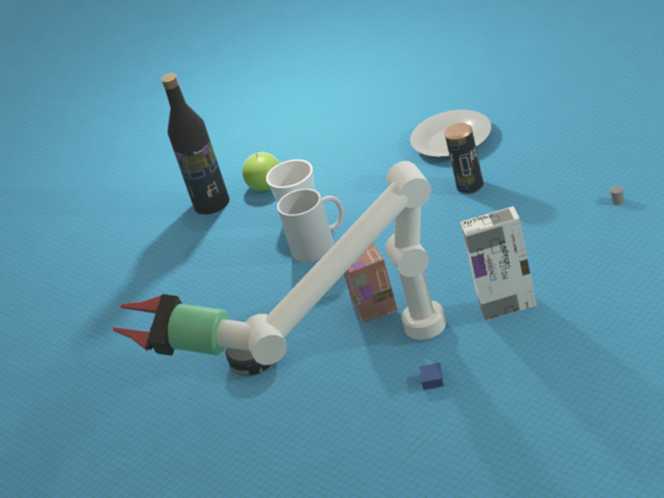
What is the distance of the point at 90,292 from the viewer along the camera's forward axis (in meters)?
2.995

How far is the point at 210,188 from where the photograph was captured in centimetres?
308.4

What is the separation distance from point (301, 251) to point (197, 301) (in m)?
0.215

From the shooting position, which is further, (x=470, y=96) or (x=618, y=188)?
(x=470, y=96)

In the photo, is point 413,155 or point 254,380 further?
point 413,155

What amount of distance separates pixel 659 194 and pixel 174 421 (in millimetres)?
966

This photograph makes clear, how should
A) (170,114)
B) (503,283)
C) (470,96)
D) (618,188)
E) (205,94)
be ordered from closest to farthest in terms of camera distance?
1. (503,283)
2. (618,188)
3. (170,114)
4. (470,96)
5. (205,94)

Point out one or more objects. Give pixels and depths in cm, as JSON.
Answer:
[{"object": "cap", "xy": [617, 195], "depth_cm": 281.2}, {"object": "box", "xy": [370, 285], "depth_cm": 268.5}]

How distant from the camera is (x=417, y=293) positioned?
8.546 feet

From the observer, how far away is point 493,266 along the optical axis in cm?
259.0

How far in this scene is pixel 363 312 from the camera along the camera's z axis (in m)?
2.711

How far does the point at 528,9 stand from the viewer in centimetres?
347.9

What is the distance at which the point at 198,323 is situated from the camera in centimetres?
238.1

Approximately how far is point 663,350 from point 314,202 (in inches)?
29.58

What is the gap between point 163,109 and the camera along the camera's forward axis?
3505 mm

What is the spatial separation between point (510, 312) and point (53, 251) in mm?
1004

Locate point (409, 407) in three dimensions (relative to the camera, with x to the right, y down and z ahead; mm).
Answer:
(126, 259, 2523)

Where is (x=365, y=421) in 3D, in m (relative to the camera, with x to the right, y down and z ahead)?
(0.055, 0.280, 2.522)
